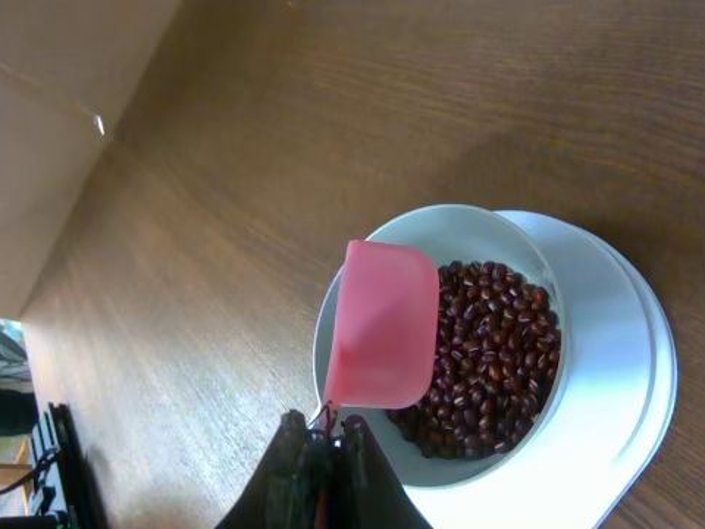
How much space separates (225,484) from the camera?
1.221 feet

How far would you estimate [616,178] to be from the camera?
0.849 ft

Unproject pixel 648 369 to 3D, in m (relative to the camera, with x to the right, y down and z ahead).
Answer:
(0.117, 0.041, 0.191)

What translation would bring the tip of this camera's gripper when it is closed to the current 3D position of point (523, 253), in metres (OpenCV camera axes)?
(0.075, -0.039, 0.108)

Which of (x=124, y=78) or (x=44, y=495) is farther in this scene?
(x=124, y=78)

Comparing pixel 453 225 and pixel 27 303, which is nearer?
pixel 453 225

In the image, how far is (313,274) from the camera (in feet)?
1.259

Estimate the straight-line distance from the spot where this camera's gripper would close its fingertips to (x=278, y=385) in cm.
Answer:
28.6

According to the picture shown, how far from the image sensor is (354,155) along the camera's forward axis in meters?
0.399

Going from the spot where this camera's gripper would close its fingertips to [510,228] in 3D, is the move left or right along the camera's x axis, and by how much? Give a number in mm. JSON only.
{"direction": "right", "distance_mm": 67}

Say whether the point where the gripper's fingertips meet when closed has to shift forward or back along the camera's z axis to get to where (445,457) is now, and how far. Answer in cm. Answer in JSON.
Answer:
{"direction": "forward", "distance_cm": 12.1}

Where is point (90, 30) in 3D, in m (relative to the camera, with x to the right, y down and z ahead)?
(-0.431, -0.386, 0.760)

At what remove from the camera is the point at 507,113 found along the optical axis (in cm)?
31.6

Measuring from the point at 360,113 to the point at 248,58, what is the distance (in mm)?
251

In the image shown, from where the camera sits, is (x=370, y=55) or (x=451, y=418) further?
(x=370, y=55)

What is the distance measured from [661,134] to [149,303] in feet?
1.668

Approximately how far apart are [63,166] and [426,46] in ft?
2.334

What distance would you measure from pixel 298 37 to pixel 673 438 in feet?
1.617

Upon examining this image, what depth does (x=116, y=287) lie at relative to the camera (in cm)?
61.9

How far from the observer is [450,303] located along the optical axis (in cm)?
24.0

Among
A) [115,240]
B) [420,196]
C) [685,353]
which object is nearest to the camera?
[685,353]

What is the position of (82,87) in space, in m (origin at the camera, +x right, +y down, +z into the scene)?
(-0.457, -0.300, 0.784)

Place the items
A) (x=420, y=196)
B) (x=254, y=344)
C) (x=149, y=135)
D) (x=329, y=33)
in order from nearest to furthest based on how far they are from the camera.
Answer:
(x=420, y=196)
(x=254, y=344)
(x=329, y=33)
(x=149, y=135)

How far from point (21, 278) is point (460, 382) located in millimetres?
903

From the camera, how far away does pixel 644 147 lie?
0.835 feet

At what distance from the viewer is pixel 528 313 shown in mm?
216

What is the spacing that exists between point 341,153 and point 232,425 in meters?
0.246
